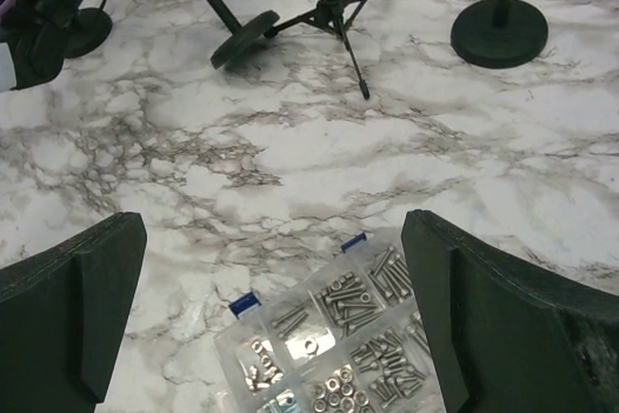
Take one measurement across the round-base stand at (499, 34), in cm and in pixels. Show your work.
Physical size ≈ 10.8 cm
Edges: (451, 34), (547, 34)
Size in pixels = 547 - 451 = 96 px
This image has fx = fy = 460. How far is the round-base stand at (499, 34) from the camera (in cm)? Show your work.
Distance = focal length × physical size / size in pixels = 460 × 10.8 / 96 = 51.8 cm
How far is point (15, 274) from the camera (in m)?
0.092
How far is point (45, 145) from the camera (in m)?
0.667
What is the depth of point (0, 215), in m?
0.616
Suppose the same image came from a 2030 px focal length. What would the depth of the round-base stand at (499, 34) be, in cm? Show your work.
Distance = focal length × physical size / size in pixels = 2030 × 10.8 / 96 = 228.4 cm
